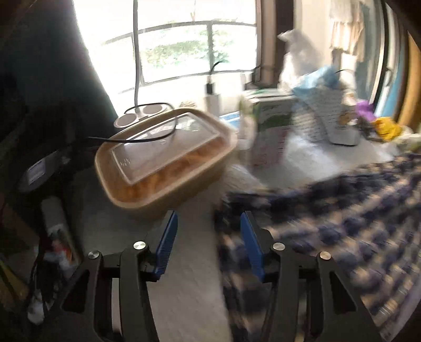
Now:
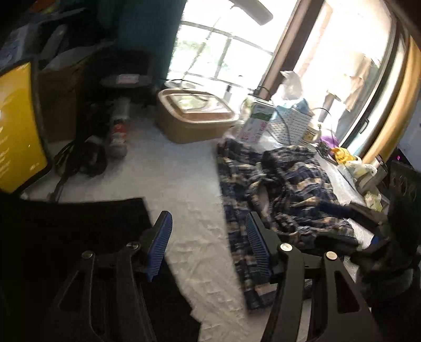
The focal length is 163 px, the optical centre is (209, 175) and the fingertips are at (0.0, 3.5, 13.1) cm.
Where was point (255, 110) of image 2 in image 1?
[261, 116]
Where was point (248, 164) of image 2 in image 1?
[278, 229]
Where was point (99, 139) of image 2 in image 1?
[52, 255]
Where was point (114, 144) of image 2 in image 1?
[62, 268]
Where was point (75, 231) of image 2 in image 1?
out of view
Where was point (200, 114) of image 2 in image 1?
[163, 172]
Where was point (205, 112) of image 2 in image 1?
[171, 163]
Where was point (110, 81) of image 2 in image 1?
[24, 184]
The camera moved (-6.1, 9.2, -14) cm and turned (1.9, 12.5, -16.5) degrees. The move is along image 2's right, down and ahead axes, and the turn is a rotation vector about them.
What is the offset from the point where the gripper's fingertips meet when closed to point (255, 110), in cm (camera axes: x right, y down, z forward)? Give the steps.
In image 1: (261, 116)
Lens distortion: too large to triangulate
Depth by eye ≈ 31.5 cm
Right of the camera ≈ 9.7 cm
Down from the camera ≈ -13.7 cm
Offset = (right, down, depth) - fingertips = (9.7, -13.7, 31.5) - (0.0, 3.5, 13.1) = (9.7, -17.2, 18.4) cm
Would the fingertips close on that exact spot? no
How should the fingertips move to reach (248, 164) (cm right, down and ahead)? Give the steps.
In image 1: (278, 229)
Lens distortion: large, but it has little effect on this depth
Without the rotation = (278, 229) rotated by (-1.9, -12.5, 16.5) degrees = (222, 244)
Shift in y = 244 - 164 = 80 px
Pixels from centre = 244 - 175 = 69 px
Depth = (focal length × move down - pixels from centre × move ahead) / shift = (163 × 9.2 - 69 × (-14)) / 80 = (1499.6 - (-966)) / 80 = 2465.6 / 80 = 30.8 cm
Right of the camera = (x - centre x) × depth / focal length = (248 - 209) × 30.8 / 163 = 7.4 cm
Down from the camera = (y - centre y) × depth / focal length = (164 - 175) × 30.8 / 163 = -2.1 cm
Offset = (right, down, depth) - fingertips = (7.4, -2.1, 30.8) - (0.0, 3.5, 13.1) = (7.4, -5.6, 17.7) cm
Would the fingertips close on that exact spot? no
